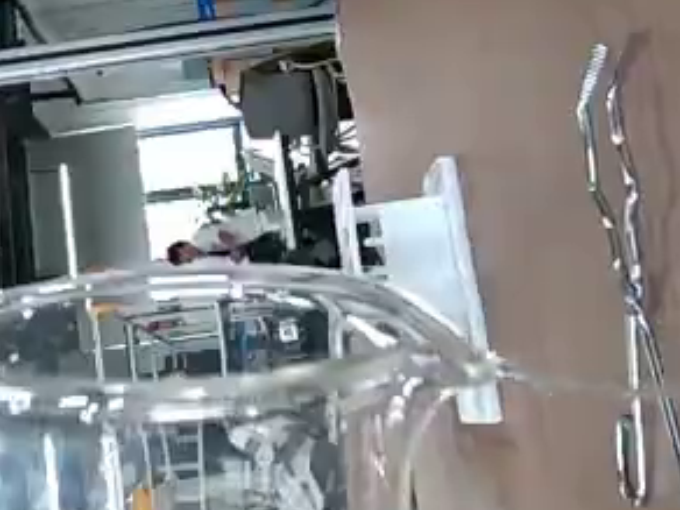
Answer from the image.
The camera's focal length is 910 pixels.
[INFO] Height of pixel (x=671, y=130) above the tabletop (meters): 0.000
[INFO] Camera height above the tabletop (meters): 0.183
